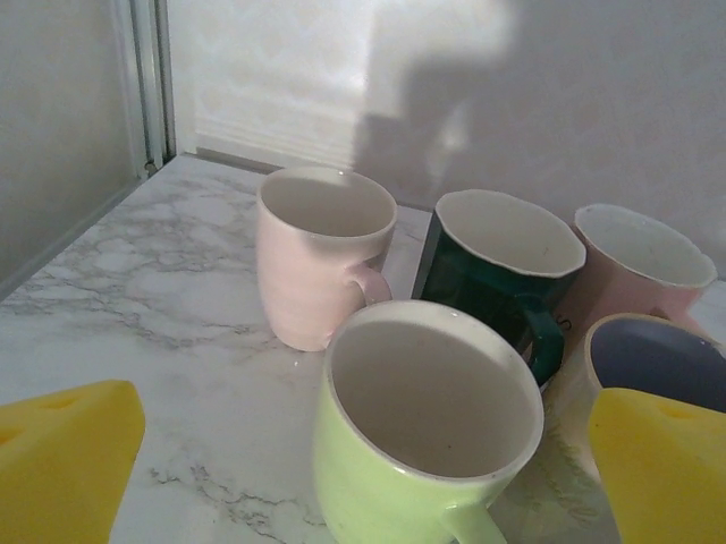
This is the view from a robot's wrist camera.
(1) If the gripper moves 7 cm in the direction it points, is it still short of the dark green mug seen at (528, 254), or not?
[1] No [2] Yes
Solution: 2
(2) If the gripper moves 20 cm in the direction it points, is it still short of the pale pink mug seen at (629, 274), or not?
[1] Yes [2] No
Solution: 2
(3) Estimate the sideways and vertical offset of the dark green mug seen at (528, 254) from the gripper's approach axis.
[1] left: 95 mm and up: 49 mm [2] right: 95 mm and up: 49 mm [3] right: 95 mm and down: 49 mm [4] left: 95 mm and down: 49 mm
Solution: 3
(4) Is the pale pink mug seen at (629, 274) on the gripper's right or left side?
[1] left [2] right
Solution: 2
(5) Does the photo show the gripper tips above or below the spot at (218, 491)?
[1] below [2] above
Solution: 2
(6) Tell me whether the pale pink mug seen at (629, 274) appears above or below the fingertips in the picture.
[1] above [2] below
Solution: 1
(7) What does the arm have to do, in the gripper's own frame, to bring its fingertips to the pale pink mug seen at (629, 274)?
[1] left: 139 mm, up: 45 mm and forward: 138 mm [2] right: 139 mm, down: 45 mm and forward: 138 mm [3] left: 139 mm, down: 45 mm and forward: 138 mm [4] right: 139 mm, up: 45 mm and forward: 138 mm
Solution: 2
